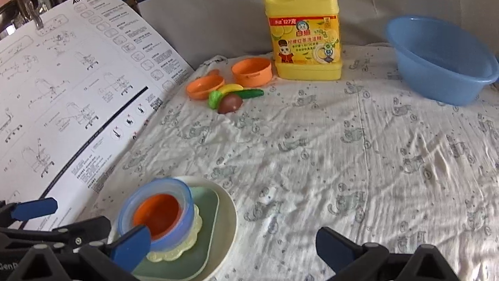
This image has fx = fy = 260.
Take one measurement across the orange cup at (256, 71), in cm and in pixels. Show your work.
Physical size ≈ 8.5 cm
Opposite edges: (233, 75), (271, 70)
Size in the image = √((271 − 233)² + (75 − 70)²) = 38 px
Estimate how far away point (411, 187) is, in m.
0.286
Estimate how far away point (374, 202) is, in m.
0.289
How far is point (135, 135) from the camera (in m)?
0.583
